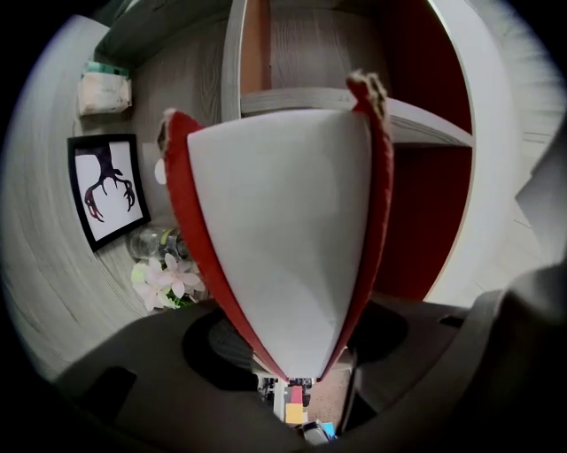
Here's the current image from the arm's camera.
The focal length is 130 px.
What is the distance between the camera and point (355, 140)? 3.4 centimeters
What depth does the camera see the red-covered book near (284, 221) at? 4.2 centimeters
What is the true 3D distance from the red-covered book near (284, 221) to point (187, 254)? 25.1 centimeters
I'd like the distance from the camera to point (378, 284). 23.9 centimeters
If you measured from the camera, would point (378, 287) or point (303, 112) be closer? point (303, 112)
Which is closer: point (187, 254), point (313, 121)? point (313, 121)
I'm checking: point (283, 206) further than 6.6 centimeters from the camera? no
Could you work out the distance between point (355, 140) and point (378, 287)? 31.1 centimeters
